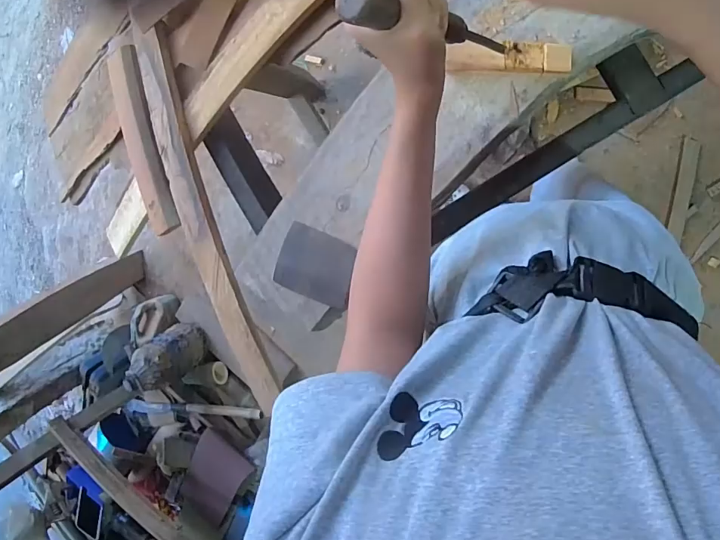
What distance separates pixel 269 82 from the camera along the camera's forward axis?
1097 millimetres

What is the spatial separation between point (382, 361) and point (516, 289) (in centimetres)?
11.3

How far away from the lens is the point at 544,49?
1.376 ft

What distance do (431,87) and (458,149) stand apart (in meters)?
0.189

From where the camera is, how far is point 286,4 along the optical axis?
558mm

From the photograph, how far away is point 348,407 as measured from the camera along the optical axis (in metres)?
0.299

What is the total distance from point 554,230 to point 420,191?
118mm

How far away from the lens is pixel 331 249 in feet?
1.847

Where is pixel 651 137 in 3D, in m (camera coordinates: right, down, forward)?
(0.771, -0.359, 1.036)

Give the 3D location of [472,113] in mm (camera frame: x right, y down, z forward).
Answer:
(121, -173, 482)

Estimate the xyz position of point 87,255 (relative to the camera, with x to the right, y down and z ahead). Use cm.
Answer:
(-113.1, -3.8, 166.7)

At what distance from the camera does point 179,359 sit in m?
1.299

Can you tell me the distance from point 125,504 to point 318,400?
1.034 metres

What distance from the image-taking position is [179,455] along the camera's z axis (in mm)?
1449

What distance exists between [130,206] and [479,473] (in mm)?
710

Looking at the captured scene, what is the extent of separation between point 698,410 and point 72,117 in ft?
3.279

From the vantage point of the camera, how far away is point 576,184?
62.0 centimetres

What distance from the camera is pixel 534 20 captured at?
43.5 cm
